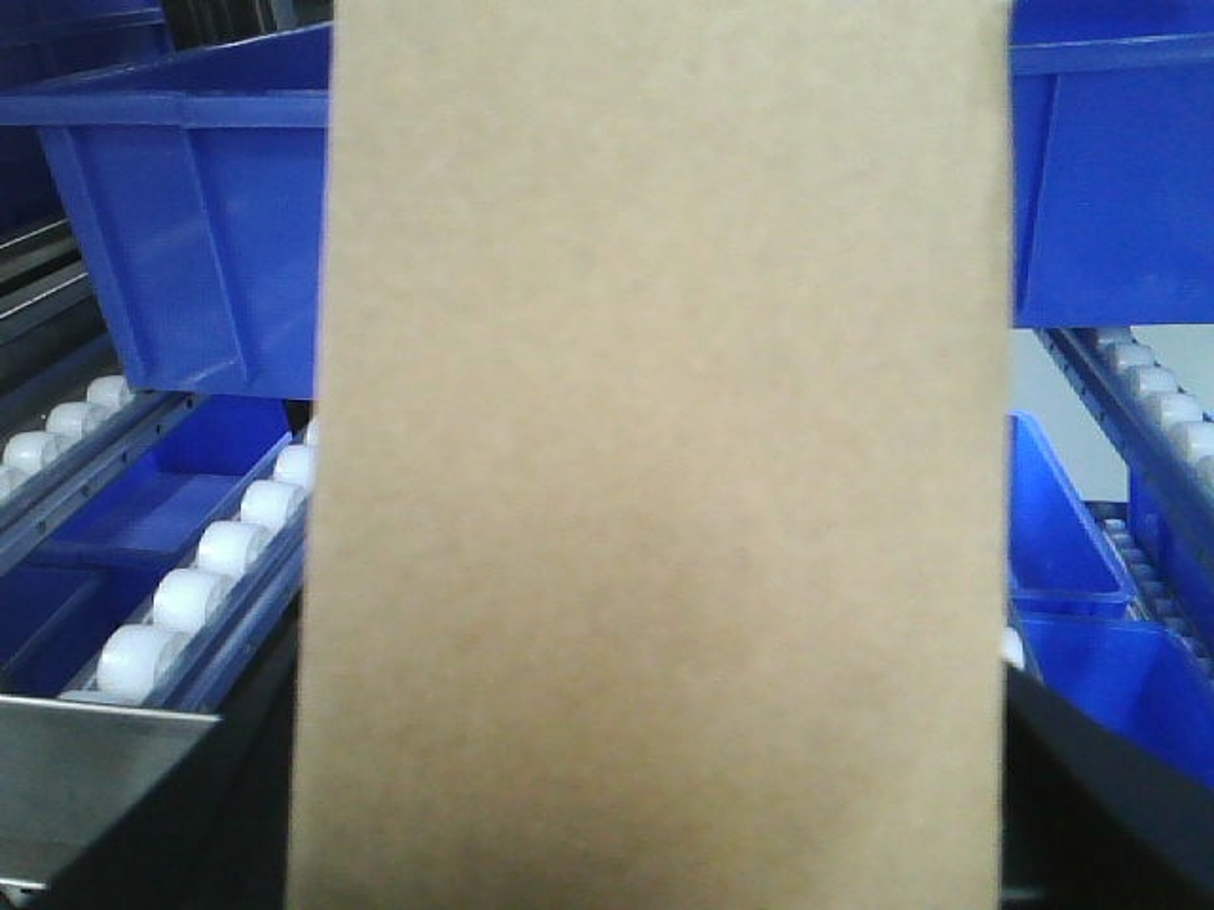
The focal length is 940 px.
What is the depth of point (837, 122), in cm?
7.3
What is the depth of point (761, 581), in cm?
7.4
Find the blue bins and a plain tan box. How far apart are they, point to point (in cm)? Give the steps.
Blue bins: pixel (192, 228), depth ≈ 49.4 cm
Plain tan box: pixel (655, 457), depth ≈ 7.4 cm
Gap in the image plane ≈ 24.5 cm
Depth gap = 49.4 - 7.4 = 42.0 cm
Total distance = sqrt(gap in the image plane^2 + depth gap^2) = sqrt(24.5^2 + 42.0^2) = 48.6 cm
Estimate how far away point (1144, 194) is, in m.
0.522
